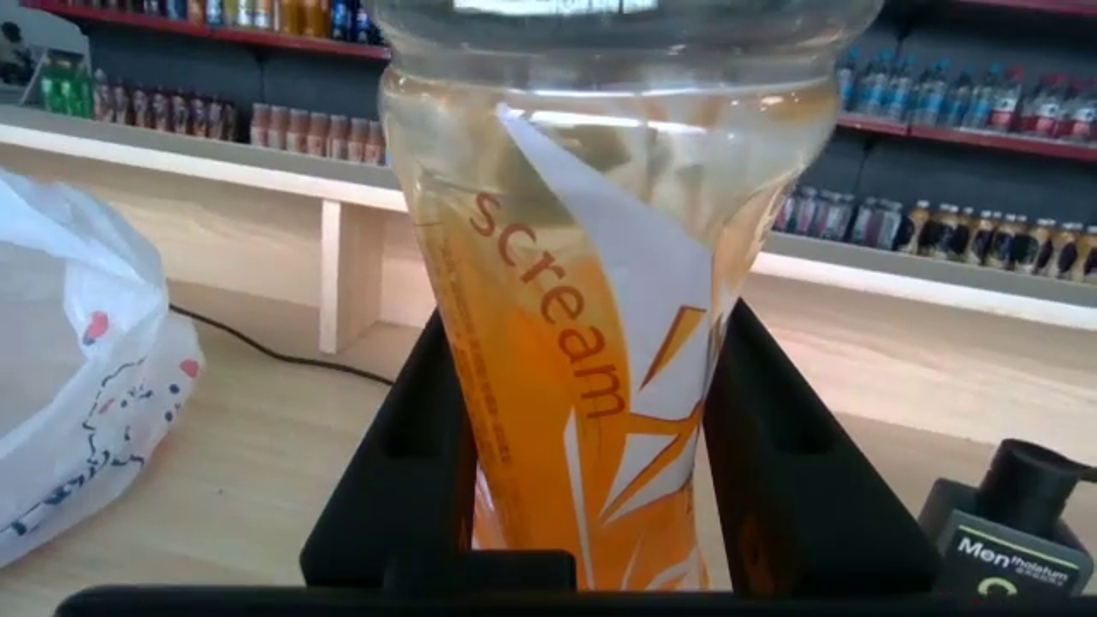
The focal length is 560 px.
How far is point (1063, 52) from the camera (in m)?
1.667
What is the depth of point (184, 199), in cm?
66.2
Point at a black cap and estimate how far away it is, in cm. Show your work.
Location: (1031, 480)
Edges: (1014, 529), (1050, 449)
Apparent size = √((1050 - 1014)² + (529 - 449)²) = 88 px
Actual size ≈ 4.7 cm
Depth = focal length × actual size / apparent size = 560 × 4.7 / 88 = 29.9 cm
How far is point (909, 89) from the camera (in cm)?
171.4
